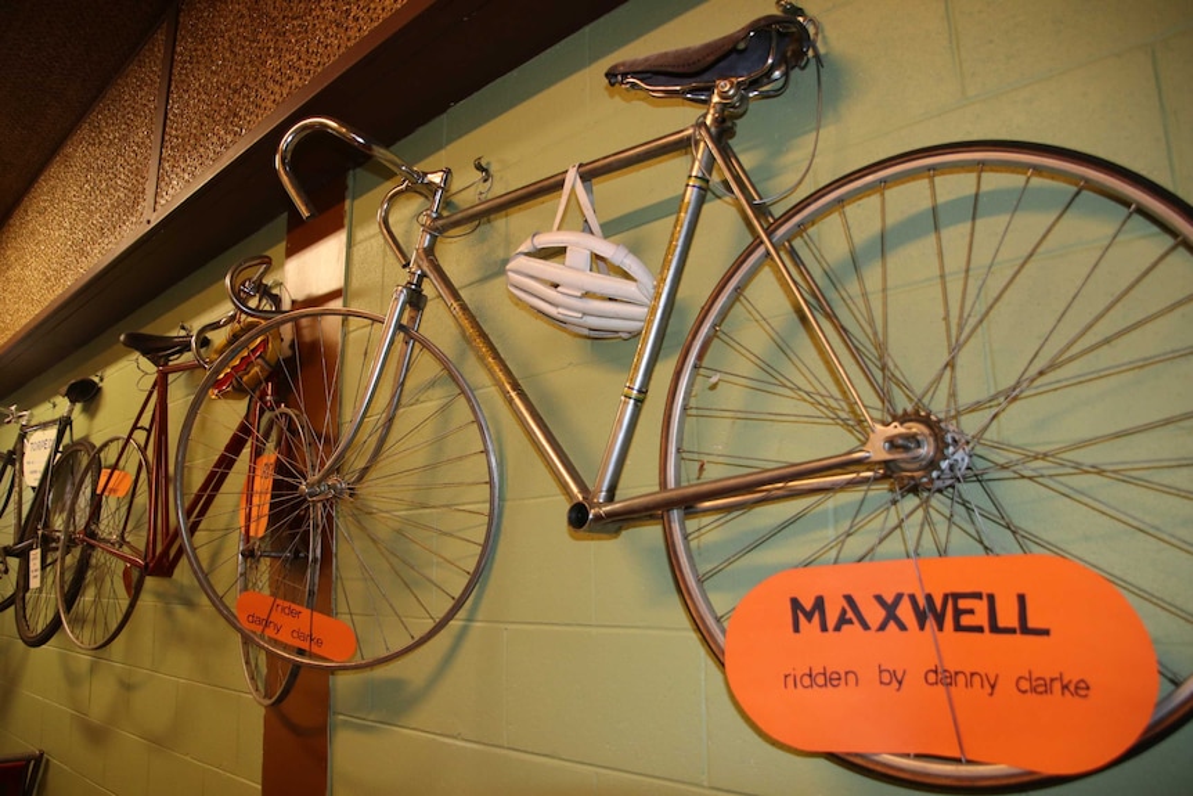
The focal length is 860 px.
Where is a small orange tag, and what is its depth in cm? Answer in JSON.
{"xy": [945, 659], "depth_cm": 79.7}
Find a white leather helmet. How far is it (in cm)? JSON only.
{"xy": [581, 277], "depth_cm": 107.8}
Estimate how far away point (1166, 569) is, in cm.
81.8
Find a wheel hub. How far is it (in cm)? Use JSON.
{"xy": [927, 451], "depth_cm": 83.8}
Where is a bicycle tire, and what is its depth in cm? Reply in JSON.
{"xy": [366, 505], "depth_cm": 154.5}
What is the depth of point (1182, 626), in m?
0.806
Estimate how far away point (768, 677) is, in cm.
87.2
